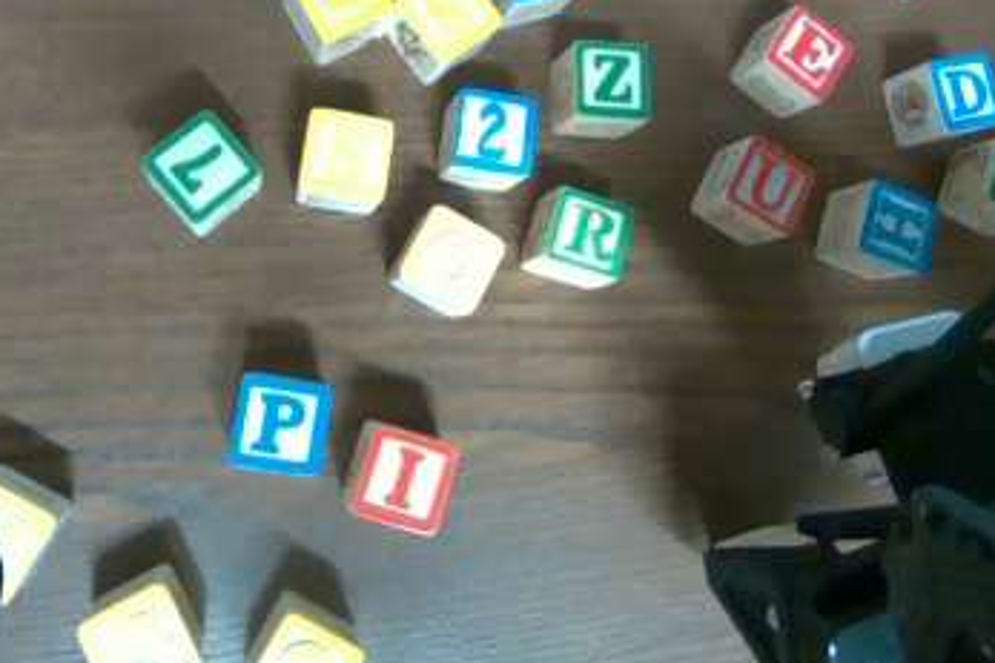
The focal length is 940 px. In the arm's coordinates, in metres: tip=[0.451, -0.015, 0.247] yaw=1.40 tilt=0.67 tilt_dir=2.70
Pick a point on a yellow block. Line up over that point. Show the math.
Yellow block: pixel (136, 638)
Where the gripper would land: (291, 438)
Offset right in the image ≈ -0.046 m
Offset up in the image ≈ -0.061 m
Image right, in the arm's axes = (cos(yaw), sin(yaw)) = (cos(1.40), sin(1.40)) = (0.170, 0.985)
Image up, in the arm's axes = (-sin(yaw), cos(yaw)) = (-0.985, 0.170)
Move = offset right × image right + offset up × image up = -0.046 × (0.170, 0.985) + (-0.061) × (-0.985, 0.170) = (0.052, -0.056) m
Goal = tip + move = (0.451, -0.015) + (0.052, -0.056) = (0.503, -0.071) m
Length of the move = √(0.052² + (-0.056)²) = 0.076 m
Lined up before moving (within 0.02 m)? 0.076 ≥ 0.02, so no
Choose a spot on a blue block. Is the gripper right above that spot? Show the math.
Blue block: pixel (285, 403)
Where the gripper would land: (291, 438)
Offset right in the image ≈ -0.002 m
Offset up in the image ≈ 0.012 m
Image right, in the arm's axes = (cos(yaw), sin(yaw)) = (cos(1.40), sin(1.40)) = (0.170, 0.985)
Image up, in the arm's axes = (-sin(yaw), cos(yaw)) = (-0.985, 0.170)
Move = offset right × image right + offset up × image up = -0.002 × (0.170, 0.985) + 0.012 × (-0.985, 0.170) = (-0.012, 0.000) m
Goal = tip + move = (0.451, -0.015) + (-0.012, 0.000) = (0.439, -0.015) m
Length of the move = √((-0.012)² + 0.000²) = 0.012 m
Lined up (within 0.02 m)? 0.012 < 0.02, so yes
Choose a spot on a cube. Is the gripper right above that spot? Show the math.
Cube: pixel (603, 67)
Where the gripper would land: (291, 438)
Offset right in the image ≈ 0.111 m
Offset up in the image ≈ 0.137 m
Image right, in the arm's axes = (cos(yaw), sin(yaw)) = (cos(1.40), sin(1.40)) = (0.170, 0.985)
Image up, in the arm's axes = (-sin(yaw), cos(yaw)) = (-0.985, 0.170)
Move = offset right × image right + offset up × image up = 0.111 × (0.170, 0.985) + 0.137 × (-0.985, 0.170) = (-0.116, 0.133) m
Goal = tip + move = (0.451, -0.015) + (-0.116, 0.133) = (0.335, 0.118) m
Length of the move = √((-0.116)² + 0.133²) = 0.176 m
Lined up (within 0.02 m)? 0.176 ≥ 0.02, so no
